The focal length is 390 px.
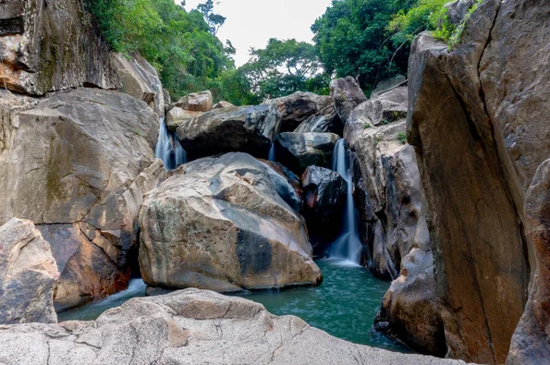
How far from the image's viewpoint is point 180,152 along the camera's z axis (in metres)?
15.2

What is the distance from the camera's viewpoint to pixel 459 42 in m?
3.82

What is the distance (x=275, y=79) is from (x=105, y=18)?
13.4 meters

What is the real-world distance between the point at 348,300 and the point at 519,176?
19.1 ft

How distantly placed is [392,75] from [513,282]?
17.2 meters

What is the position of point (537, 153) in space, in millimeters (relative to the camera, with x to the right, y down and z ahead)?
(2041, -223, 3050)

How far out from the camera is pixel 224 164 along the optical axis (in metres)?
11.8

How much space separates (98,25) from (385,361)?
13.5m

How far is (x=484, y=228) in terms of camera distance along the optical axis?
168 inches

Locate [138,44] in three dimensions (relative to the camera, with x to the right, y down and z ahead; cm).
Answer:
(-522, -525, 1495)

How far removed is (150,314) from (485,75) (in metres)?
3.60

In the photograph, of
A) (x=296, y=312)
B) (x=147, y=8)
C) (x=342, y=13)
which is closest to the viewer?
(x=296, y=312)

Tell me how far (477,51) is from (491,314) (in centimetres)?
279

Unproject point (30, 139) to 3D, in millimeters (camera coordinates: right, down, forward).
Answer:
(-5616, -975, 8979)

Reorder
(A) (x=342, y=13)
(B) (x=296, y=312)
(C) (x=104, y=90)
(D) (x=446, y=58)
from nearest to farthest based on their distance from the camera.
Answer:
1. (D) (x=446, y=58)
2. (B) (x=296, y=312)
3. (C) (x=104, y=90)
4. (A) (x=342, y=13)

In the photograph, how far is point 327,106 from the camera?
17.8 metres

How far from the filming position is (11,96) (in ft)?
29.4

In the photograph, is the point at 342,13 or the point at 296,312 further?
the point at 342,13

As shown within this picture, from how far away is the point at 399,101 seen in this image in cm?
1198

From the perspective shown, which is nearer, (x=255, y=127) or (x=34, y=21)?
(x=34, y=21)

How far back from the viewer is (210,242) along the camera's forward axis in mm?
9325

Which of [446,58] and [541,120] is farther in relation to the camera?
[446,58]

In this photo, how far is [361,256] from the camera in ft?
40.1
